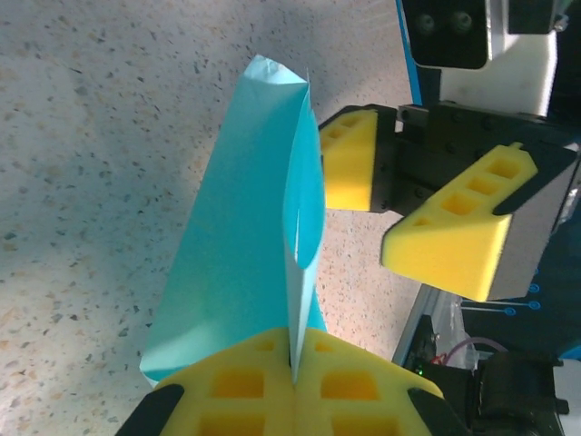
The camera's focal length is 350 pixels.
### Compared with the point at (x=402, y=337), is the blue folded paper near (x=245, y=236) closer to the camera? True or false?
True

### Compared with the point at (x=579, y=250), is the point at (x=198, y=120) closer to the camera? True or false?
True

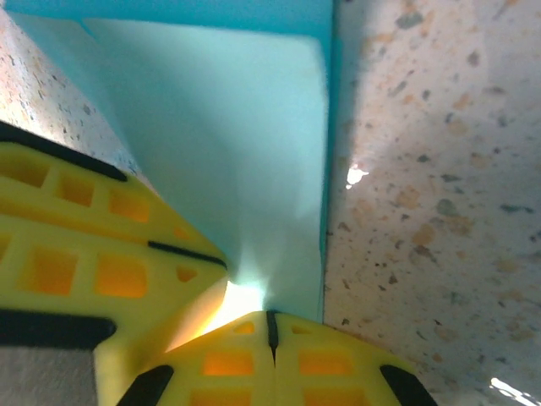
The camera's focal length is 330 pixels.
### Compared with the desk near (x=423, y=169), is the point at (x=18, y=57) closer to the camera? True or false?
False

